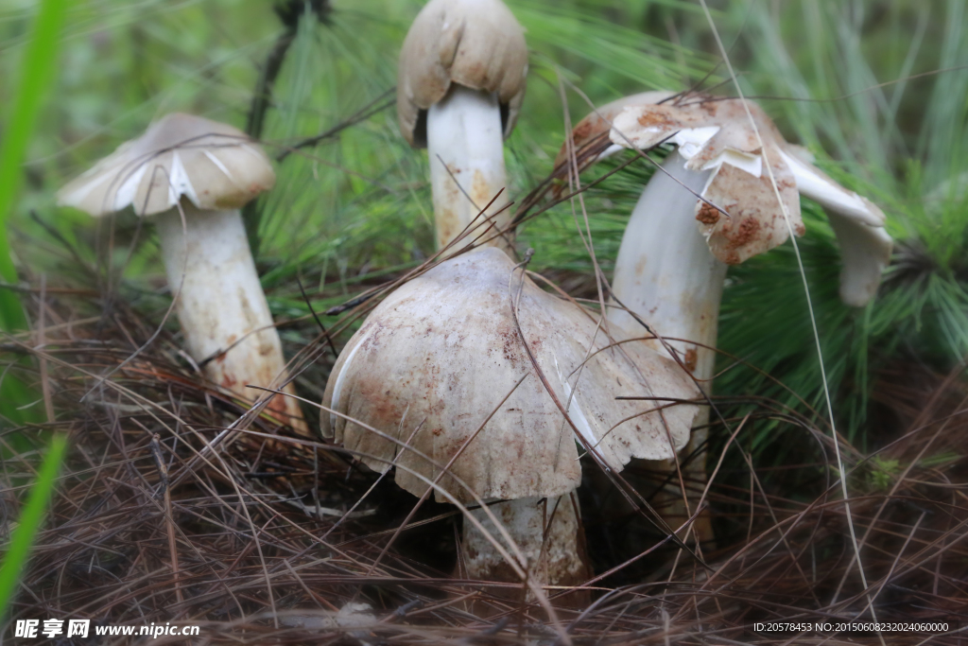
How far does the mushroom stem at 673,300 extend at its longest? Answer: roughly 99 millimetres
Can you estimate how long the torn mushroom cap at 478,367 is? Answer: roughly 76 millimetres
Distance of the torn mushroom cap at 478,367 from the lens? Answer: roughly 170 millimetres
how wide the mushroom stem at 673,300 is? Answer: roughly 29 millimetres
